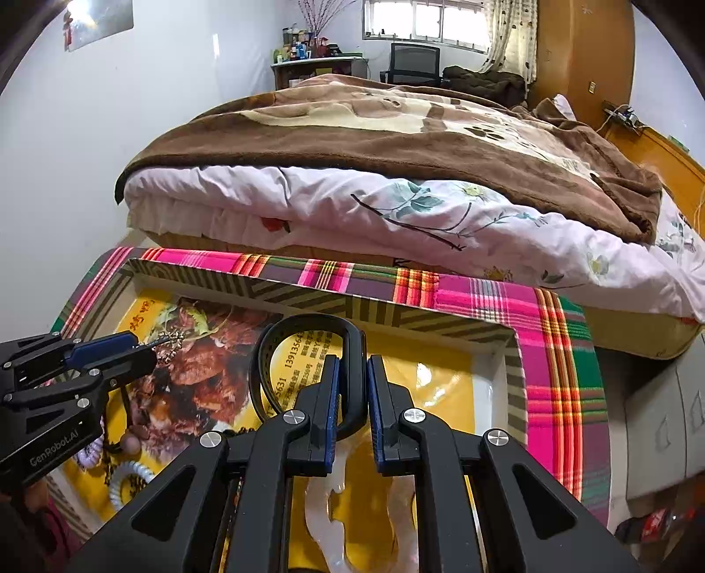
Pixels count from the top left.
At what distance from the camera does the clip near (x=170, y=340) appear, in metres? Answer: Estimated at 0.176m.
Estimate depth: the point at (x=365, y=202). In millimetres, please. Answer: 411mm from the camera.
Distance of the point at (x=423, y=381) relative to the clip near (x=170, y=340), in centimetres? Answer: About 18.8cm.
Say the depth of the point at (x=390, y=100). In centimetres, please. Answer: Estimated at 78.5cm.
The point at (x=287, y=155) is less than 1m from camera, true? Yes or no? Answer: yes
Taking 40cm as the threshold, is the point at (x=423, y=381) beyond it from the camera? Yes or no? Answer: no
